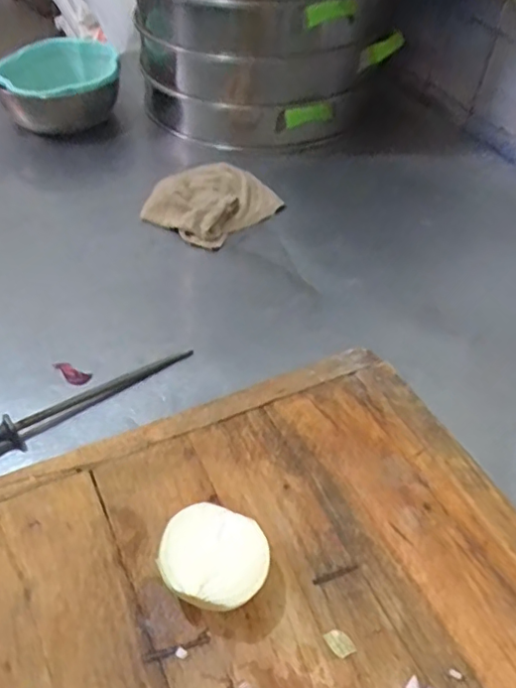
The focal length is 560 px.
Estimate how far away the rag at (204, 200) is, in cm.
101.5
